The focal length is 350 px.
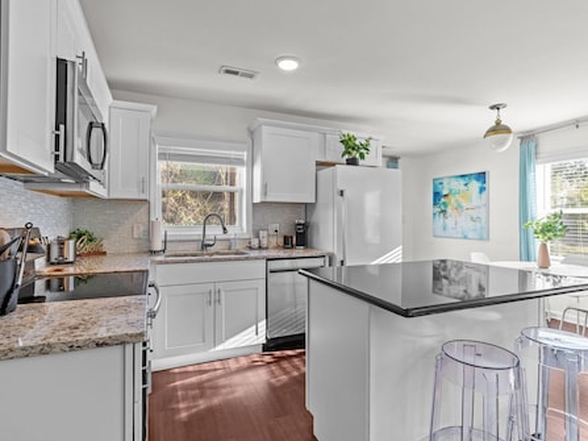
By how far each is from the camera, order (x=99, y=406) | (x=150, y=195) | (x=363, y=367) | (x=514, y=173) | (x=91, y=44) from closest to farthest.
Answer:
(x=99, y=406), (x=363, y=367), (x=91, y=44), (x=150, y=195), (x=514, y=173)

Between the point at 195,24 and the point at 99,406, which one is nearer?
the point at 99,406

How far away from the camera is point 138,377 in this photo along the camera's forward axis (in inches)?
42.1

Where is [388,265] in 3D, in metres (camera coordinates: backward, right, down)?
(-2.27, 0.61, 0.29)

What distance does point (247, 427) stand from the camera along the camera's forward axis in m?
2.06

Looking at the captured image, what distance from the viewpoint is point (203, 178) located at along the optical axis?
12.0ft

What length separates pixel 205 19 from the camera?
2129 mm

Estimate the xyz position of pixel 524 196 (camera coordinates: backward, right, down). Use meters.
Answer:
(-4.55, 2.99, -0.31)

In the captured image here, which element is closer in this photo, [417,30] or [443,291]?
[443,291]

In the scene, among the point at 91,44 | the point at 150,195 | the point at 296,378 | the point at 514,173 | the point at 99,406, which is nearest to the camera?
the point at 99,406

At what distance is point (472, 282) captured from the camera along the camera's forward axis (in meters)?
1.70

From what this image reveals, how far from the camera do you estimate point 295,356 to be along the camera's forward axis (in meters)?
3.13

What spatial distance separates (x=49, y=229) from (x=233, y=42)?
6.00ft

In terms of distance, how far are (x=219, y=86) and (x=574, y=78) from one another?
301cm

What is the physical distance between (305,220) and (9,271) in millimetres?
3062

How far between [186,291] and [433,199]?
4728 mm

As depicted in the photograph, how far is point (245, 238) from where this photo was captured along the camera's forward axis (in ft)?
12.4

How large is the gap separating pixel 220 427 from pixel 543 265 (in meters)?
3.30

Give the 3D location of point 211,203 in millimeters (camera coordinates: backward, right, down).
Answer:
(-3681, -861, -178)

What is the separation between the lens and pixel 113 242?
129 inches

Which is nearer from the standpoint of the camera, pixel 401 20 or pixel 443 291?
pixel 443 291

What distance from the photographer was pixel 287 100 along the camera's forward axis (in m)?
3.52

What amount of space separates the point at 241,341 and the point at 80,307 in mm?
1924
